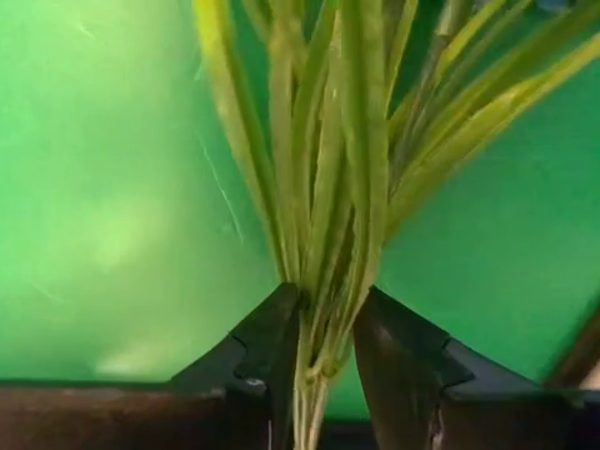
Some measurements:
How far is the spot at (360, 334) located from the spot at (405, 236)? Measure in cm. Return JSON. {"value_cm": 6.5}
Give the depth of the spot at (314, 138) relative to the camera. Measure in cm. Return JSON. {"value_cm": 10.3}
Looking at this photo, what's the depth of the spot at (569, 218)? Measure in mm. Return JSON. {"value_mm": 142}
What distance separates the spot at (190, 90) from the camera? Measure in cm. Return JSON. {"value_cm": 10.6}
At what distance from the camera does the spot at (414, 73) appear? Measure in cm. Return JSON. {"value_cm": 10.6}
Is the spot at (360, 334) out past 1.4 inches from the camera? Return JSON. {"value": true}
